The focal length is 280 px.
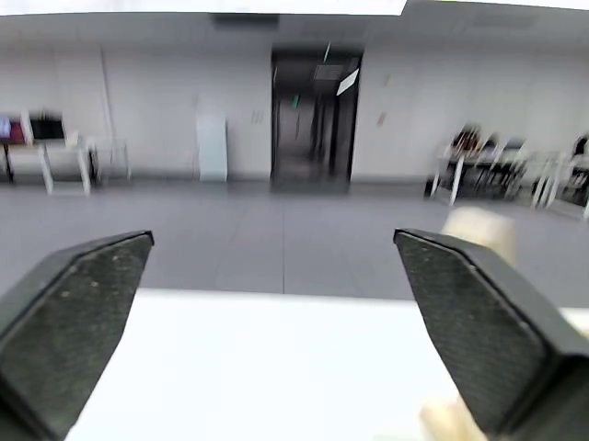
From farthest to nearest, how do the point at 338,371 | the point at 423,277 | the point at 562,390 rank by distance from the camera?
the point at 338,371 > the point at 423,277 > the point at 562,390

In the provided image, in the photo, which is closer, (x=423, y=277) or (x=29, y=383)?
(x=29, y=383)

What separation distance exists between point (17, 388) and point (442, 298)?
97 mm

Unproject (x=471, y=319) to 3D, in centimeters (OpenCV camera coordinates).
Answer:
(4.1, 2.1, 6.4)

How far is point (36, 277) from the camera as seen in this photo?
0.208 feet

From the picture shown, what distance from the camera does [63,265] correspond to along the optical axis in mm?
66

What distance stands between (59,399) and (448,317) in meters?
0.094

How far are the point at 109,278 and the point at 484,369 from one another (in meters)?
0.095

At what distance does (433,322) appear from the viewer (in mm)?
78

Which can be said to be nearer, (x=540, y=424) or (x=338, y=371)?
(x=540, y=424)

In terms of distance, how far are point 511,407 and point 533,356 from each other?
1.3 cm

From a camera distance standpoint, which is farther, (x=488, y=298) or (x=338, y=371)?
(x=338, y=371)

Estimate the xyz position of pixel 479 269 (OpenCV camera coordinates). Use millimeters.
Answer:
(43, 9, 63)

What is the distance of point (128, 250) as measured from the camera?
0.086 m

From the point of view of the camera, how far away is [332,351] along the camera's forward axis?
1.098 ft

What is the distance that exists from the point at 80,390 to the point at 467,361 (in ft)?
0.307

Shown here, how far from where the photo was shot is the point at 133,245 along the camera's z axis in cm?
8.8

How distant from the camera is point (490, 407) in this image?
5.9cm

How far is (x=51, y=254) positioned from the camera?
0.070 meters

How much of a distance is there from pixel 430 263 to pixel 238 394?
0.269 m

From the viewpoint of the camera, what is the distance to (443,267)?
73 mm

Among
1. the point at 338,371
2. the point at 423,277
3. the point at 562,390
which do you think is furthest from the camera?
the point at 338,371

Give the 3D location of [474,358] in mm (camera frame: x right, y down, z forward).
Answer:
(42, 29, 63)
